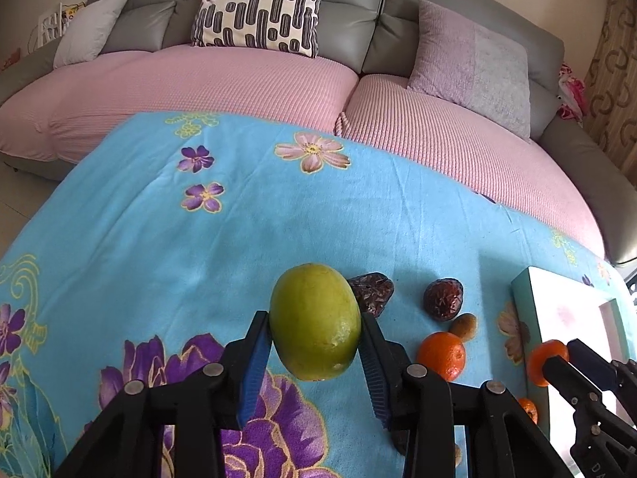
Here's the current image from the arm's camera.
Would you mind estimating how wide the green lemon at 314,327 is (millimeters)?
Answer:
Somewhere near 36 millimeters.
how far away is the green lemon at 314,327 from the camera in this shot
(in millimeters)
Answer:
94 millimeters or so.
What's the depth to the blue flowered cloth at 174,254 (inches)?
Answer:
The camera is 8 inches from the blue flowered cloth at 174,254.
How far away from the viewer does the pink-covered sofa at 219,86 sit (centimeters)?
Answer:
About 41 centimeters.
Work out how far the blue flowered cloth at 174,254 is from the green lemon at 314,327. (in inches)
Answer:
roughly 6 inches
